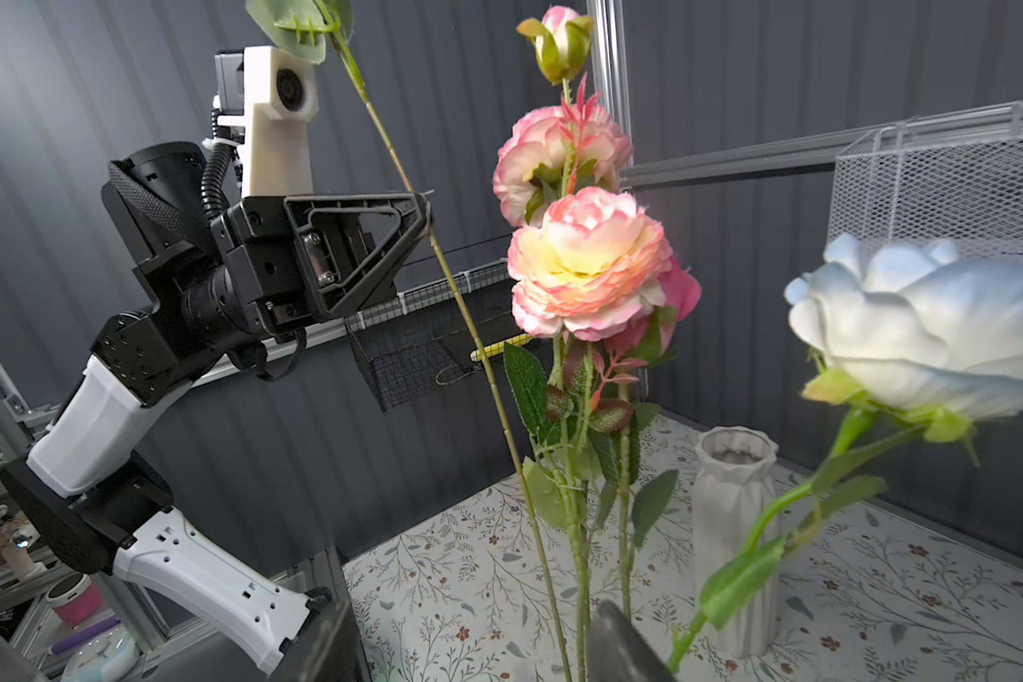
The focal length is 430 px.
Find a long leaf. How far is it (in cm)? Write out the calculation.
Position in the image: (651, 498)
Opposite edges: (633, 529), (670, 470)
Apparent size = sqrt((670 - 633)**2 + (529 - 470)**2) = 70 px
Real size ~ 3.7 cm
Distance = focal length * real size / apparent size = 430 * 3.7 / 70 = 22.7 cm
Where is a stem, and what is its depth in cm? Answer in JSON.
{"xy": [337, 39], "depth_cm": 25.1}
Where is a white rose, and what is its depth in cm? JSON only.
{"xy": [970, 337], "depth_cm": 12.8}
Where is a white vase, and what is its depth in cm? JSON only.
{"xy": [733, 491], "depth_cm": 41.7}
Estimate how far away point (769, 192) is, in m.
0.646
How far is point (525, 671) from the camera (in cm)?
52.8
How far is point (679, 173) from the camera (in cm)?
74.4
